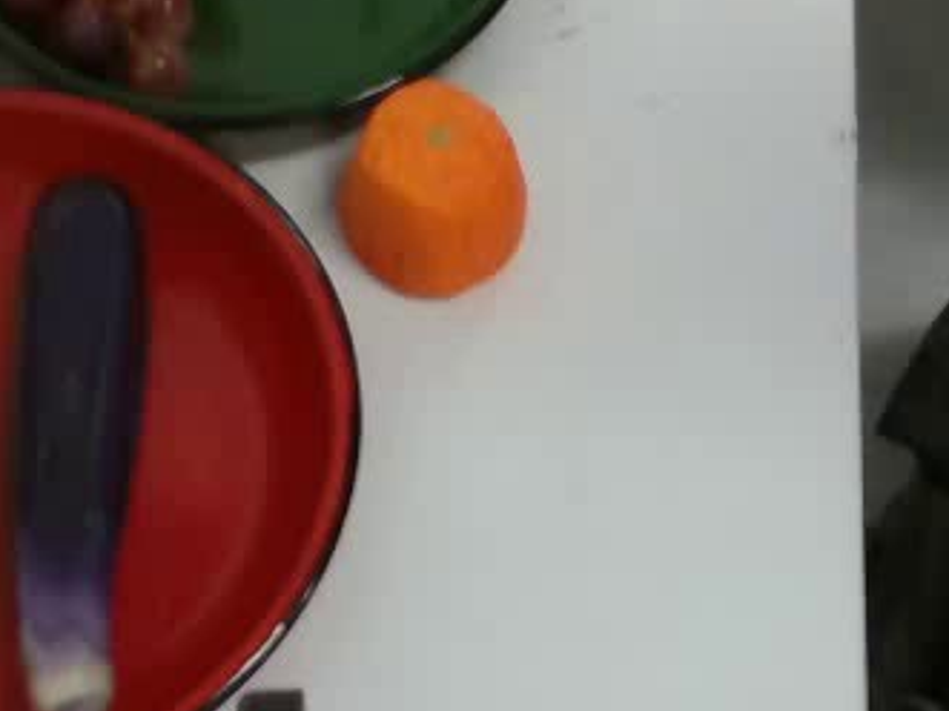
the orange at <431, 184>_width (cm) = 6
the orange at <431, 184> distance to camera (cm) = 54
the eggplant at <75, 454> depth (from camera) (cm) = 52
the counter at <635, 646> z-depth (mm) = 540
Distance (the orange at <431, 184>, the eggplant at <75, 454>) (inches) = 5
